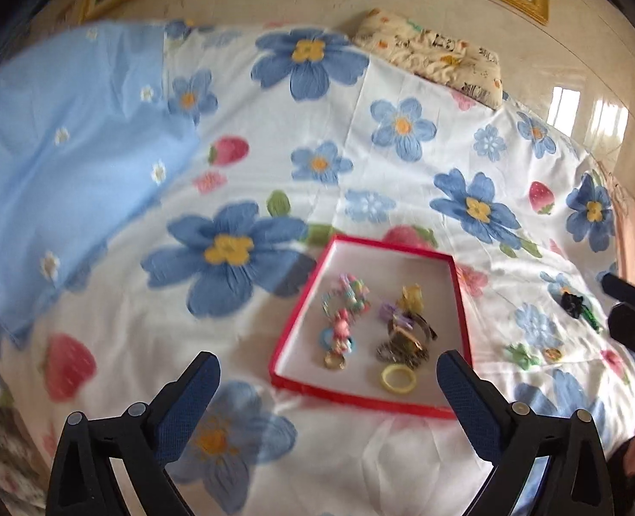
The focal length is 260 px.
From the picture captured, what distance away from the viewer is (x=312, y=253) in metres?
0.435

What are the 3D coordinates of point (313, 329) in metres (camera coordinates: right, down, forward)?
(-0.006, 0.088, 0.318)

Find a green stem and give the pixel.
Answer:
[590, 318]

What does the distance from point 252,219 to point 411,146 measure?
422 millimetres

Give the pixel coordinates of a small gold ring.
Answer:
(553, 353)

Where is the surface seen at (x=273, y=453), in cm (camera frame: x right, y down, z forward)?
(-3.7, 15.5, 16.7)

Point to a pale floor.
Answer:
(577, 41)

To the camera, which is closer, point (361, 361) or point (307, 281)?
point (361, 361)

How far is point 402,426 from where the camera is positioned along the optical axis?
0.665 ft

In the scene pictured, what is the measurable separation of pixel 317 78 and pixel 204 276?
1.669 ft

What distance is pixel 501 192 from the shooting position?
621 mm

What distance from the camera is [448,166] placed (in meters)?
0.608

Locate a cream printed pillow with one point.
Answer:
[430,53]

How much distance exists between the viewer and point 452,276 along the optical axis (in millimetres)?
384

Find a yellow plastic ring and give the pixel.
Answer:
(398, 379)

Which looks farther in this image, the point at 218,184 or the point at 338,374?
the point at 218,184

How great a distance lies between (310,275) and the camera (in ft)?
1.308

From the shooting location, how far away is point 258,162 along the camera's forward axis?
2.011 feet

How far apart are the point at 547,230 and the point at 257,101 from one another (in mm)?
912

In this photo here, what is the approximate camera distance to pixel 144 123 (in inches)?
19.28

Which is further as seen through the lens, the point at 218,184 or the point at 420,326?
the point at 218,184

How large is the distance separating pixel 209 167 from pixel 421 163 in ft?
1.758
